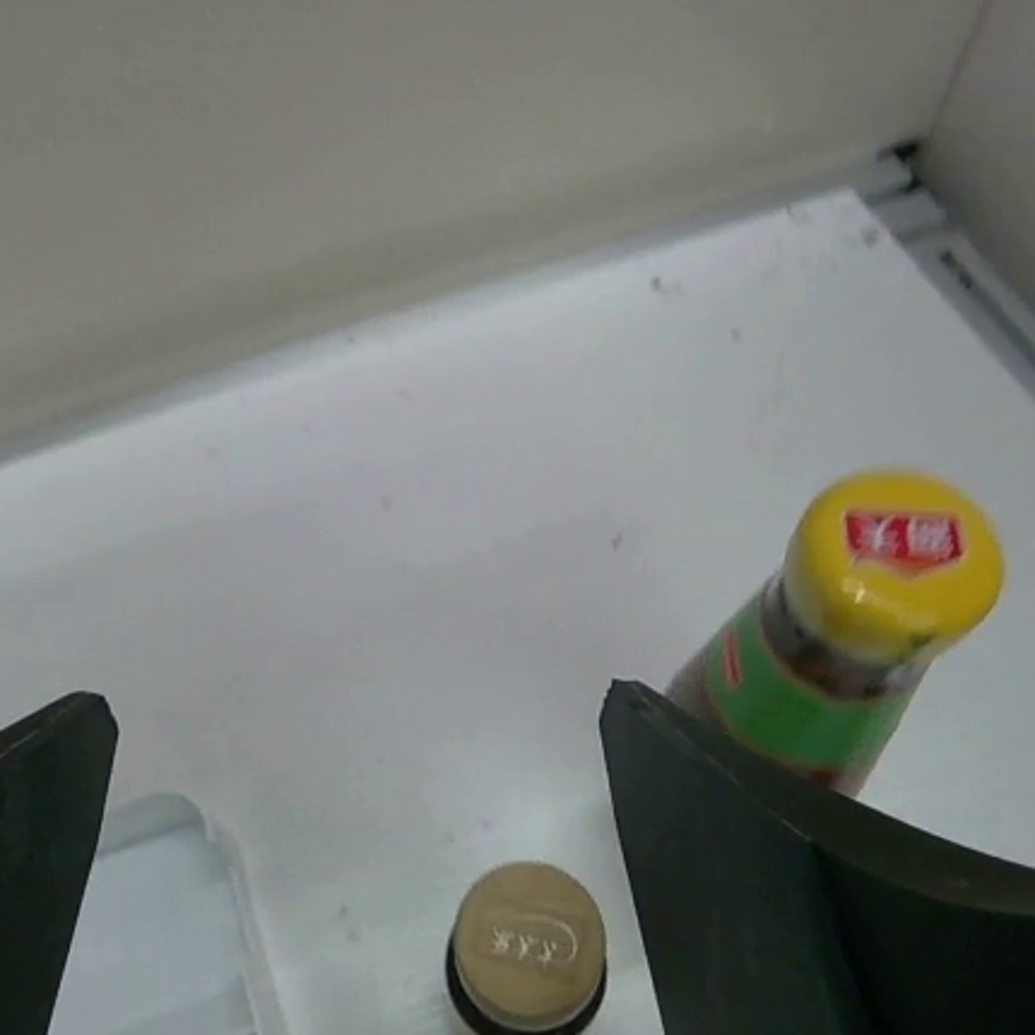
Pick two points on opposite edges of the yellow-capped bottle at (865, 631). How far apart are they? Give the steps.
Real size ≈ 3.0 cm
Edge pixels: (780, 569), (922, 672)
Apparent size = √((922 - 780)² + (672 - 569)²) = 175 px
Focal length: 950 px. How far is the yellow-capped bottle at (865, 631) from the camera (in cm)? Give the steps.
Distance = focal length × real size / apparent size = 950 × 3.0 / 175 = 16.3 cm
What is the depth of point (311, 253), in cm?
42.9
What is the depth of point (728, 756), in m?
0.11
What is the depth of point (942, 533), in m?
0.16
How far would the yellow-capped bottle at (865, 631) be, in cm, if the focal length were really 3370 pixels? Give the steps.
Distance = focal length × real size / apparent size = 3370 × 3.0 / 175 = 57.8 cm
